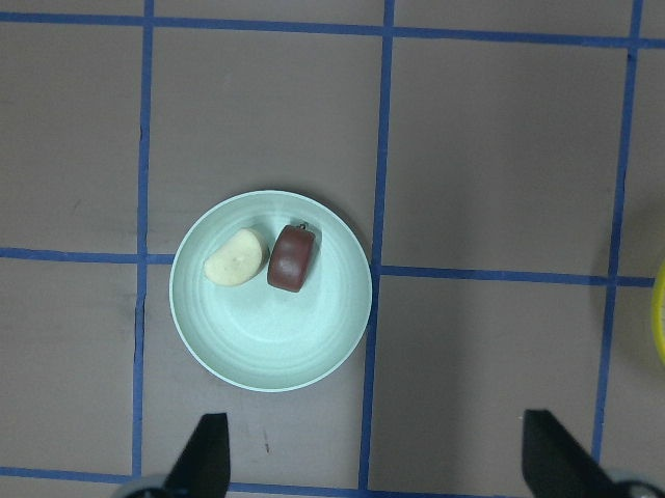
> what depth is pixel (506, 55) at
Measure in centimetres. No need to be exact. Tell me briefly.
In camera coordinates, pixel (506, 55) has a depth of 48 cm.
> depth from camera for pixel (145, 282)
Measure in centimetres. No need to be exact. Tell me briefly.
Pixel (145, 282) has a depth from the camera of 50 cm.
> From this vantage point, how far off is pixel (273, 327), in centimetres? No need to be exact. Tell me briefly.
The picture puts pixel (273, 327) at a depth of 50 cm.
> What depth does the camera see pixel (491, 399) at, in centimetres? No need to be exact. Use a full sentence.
From the viewpoint of this photo, pixel (491, 399) is 50 cm away.
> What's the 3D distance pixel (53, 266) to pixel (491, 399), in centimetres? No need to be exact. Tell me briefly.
distance from pixel (53, 266) to pixel (491, 399) is roughly 48 cm
